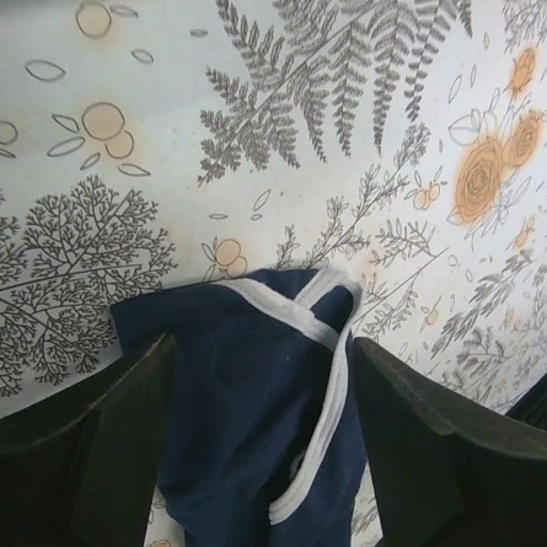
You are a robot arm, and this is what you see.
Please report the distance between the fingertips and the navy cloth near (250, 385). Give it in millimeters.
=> 35 mm
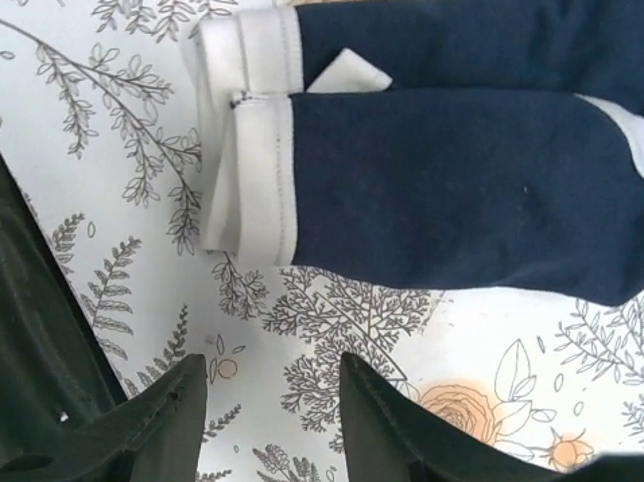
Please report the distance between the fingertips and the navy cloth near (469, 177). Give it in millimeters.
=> 83 mm
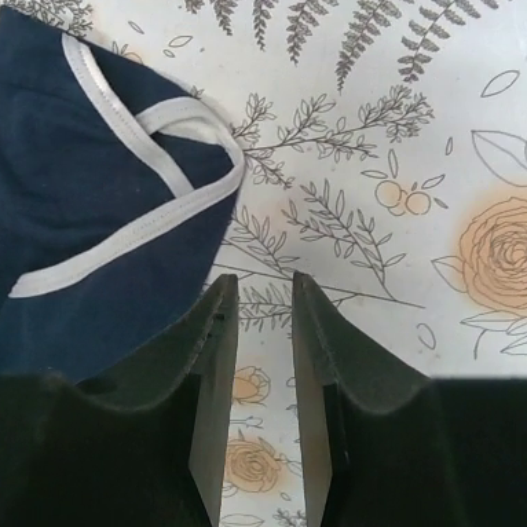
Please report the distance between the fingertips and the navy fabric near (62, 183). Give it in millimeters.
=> 104 mm
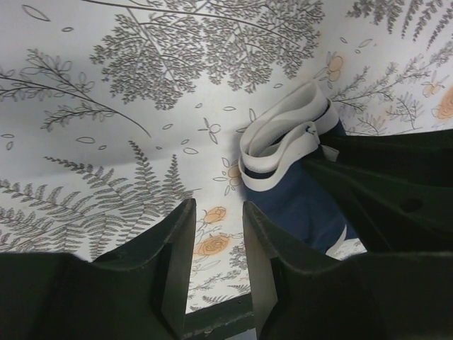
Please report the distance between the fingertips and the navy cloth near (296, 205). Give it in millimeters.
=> 81 mm
